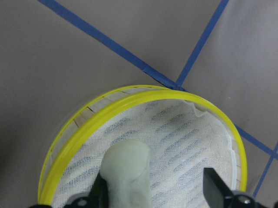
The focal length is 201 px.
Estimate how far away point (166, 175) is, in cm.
23.1
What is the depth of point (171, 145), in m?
0.229
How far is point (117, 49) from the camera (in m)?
0.218
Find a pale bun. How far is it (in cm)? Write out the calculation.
Location: (128, 169)
Edges: (100, 174), (149, 173)
Span in the image = sqrt((149 - 100)^2 + (174 - 173)^2) = 49 px
Physical span ≈ 3.6 cm
Distance = focal length * physical span / span in the image = 201 * 3.6 / 49 = 14.8 cm
